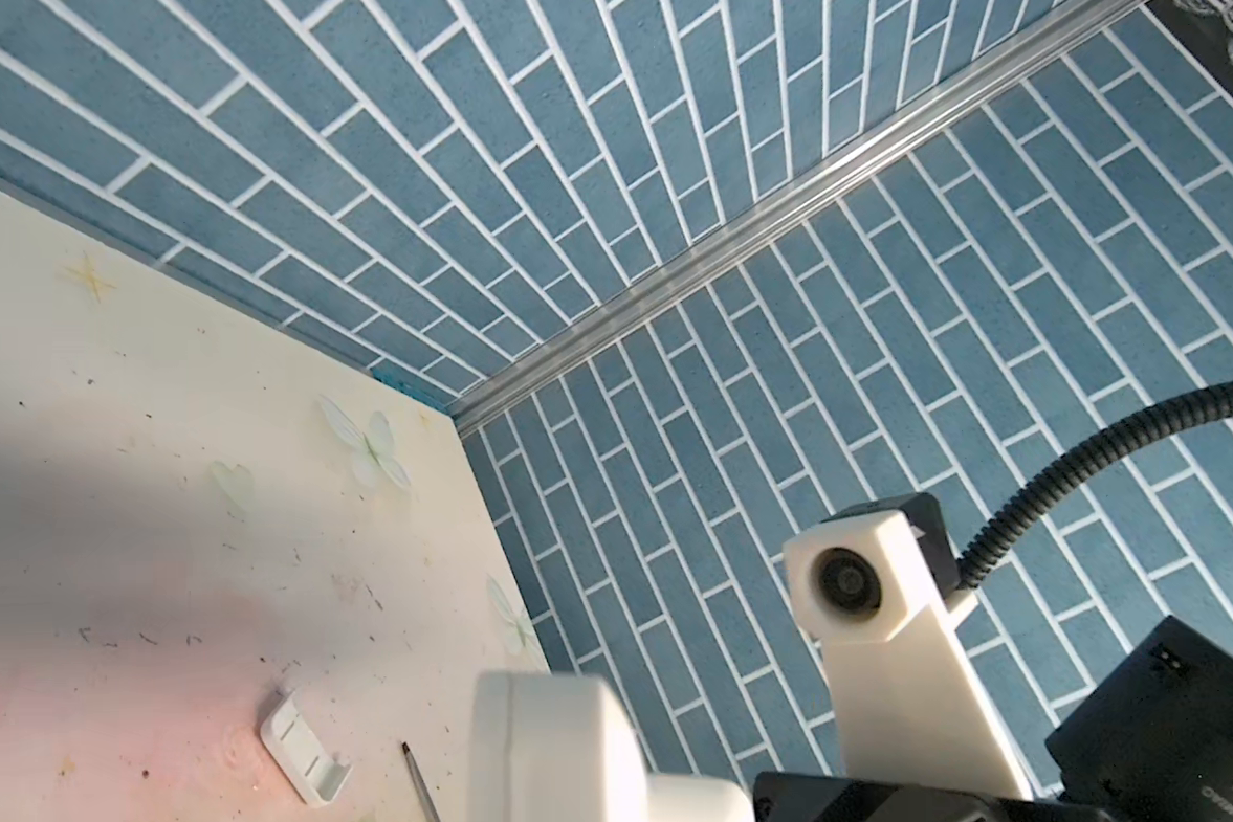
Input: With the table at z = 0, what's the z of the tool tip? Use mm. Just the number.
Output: 238
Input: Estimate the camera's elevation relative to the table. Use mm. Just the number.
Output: 285
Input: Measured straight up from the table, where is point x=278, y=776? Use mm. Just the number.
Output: 0
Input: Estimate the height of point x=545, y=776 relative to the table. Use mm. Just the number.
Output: 257
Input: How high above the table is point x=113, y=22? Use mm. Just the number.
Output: 101
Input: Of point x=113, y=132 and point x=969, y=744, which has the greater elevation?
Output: point x=969, y=744
